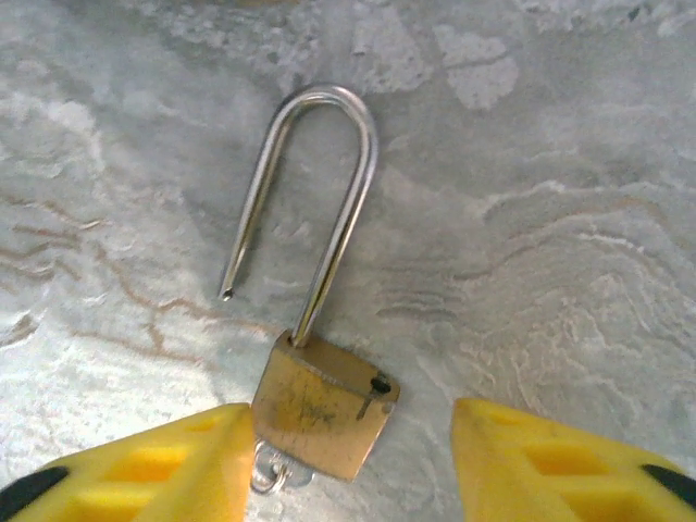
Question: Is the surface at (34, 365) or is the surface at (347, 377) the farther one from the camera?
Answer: the surface at (34, 365)

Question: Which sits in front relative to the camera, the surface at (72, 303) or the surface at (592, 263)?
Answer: the surface at (592, 263)

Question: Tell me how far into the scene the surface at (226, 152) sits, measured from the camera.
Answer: roughly 9.3 cm

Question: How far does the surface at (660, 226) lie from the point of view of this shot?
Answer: roughly 7.7 cm

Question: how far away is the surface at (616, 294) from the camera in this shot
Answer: roughly 8.2 cm

